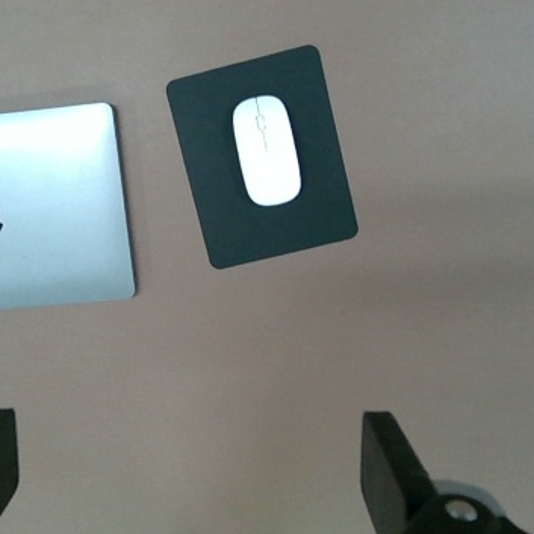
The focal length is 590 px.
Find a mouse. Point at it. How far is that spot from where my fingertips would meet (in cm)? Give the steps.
Where the fingertips would meet: at (188, 441), depth ≈ 16.4 cm
Mouse: at (262, 126), depth ≈ 59.4 cm
Ahead = object depth - fingertip depth = 59.4 - 16.4 = 43.0 cm
Right of the fingertips ≈ 4.8 cm
Down from the fingertips ≈ -15.7 cm
Total distance = √(ahead² + right² + down²) = √(43.0² + 4.8² + (-15.7)²) = 46.0 cm
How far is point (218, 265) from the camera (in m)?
0.640
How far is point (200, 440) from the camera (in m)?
0.671
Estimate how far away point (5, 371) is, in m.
0.666
